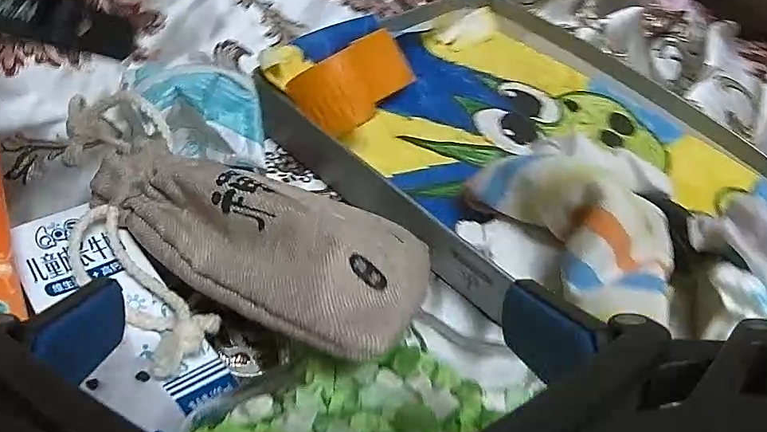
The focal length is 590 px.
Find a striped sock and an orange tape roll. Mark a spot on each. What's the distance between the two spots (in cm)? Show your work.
Striped sock: pixel (602, 225), depth ~ 22.3 cm
Orange tape roll: pixel (347, 78), depth ~ 30.6 cm
Offset in the image plane ~ 12.2 cm
Depth offset = 30.6 - 22.3 = 8.3 cm
Total distance = sqrt(offset in the image plane**2 + depth offset**2) = sqrt(12.2**2 + 8.3**2) = 14.8 cm
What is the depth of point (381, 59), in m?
0.354
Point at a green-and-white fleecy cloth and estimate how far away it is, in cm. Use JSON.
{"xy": [371, 393], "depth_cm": 17.5}
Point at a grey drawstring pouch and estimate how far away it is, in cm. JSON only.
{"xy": [275, 249], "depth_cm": 19.1}
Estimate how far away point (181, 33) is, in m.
0.375
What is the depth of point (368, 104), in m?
0.308
